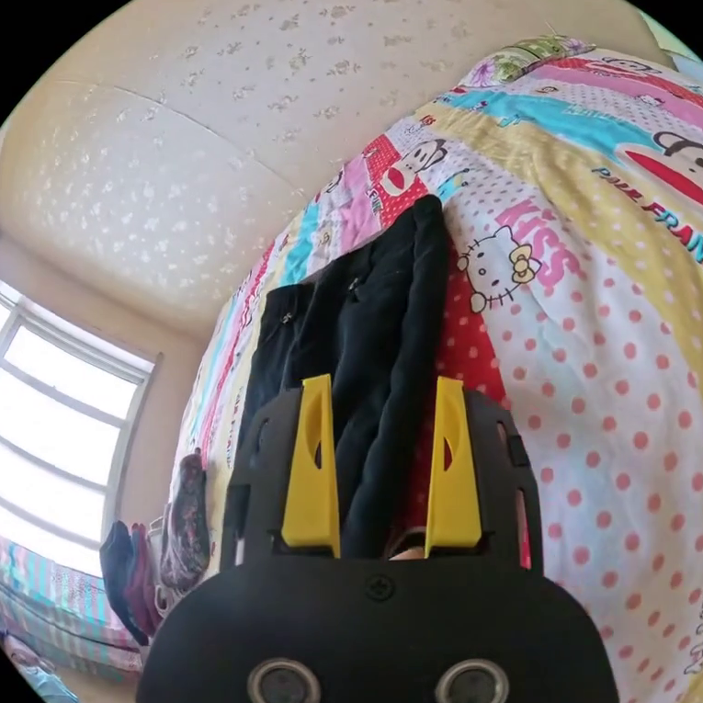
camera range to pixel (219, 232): 1.162 m
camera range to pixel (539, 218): 0.172 m
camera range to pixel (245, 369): 0.570 m
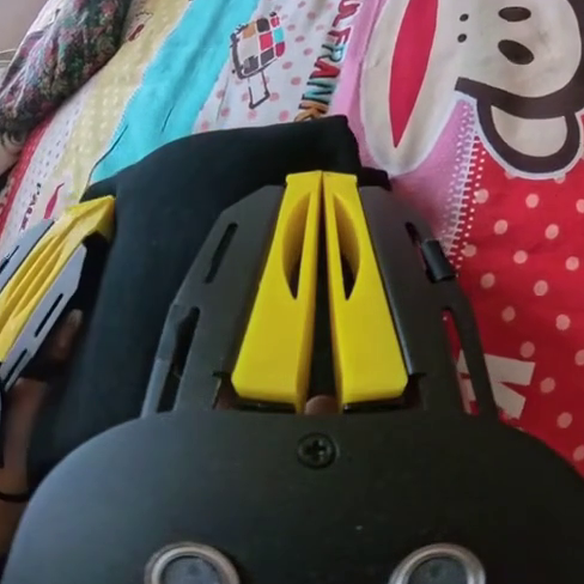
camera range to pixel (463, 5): 0.159 m
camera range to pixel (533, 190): 0.143 m
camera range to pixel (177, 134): 0.258 m
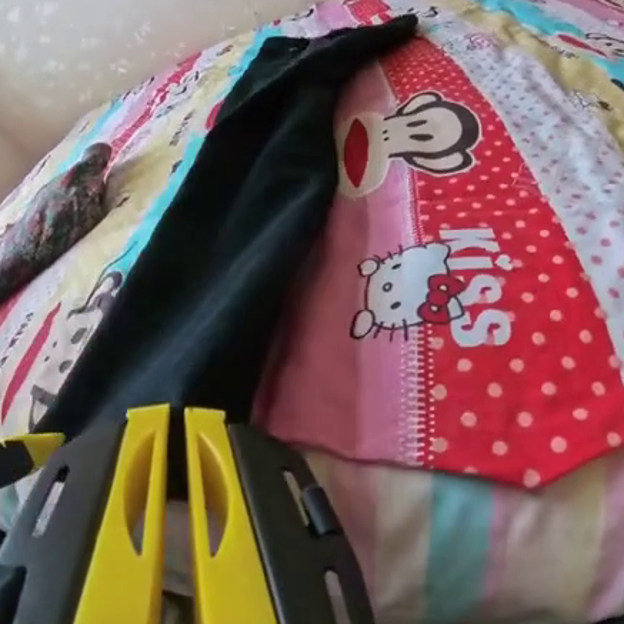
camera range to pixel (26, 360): 0.363 m
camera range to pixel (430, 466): 0.177 m
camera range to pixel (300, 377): 0.236 m
